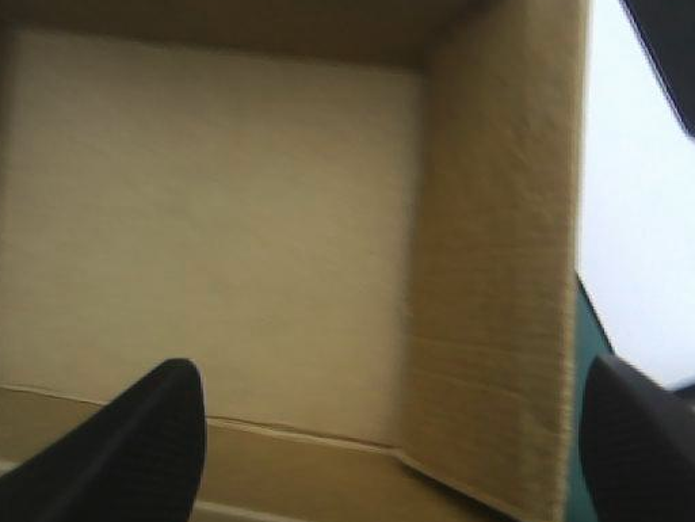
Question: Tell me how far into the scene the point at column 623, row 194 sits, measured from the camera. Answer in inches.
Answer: I'd estimate 11.7 inches.

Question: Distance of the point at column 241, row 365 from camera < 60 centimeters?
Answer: yes

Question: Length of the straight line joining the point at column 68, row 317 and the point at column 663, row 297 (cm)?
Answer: It's about 26.8 centimeters.

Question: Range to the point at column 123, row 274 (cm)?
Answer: Depth: 31.5 centimeters.

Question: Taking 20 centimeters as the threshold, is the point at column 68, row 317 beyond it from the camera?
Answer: yes

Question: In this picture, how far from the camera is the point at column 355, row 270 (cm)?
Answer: Estimated at 30.3 centimeters.

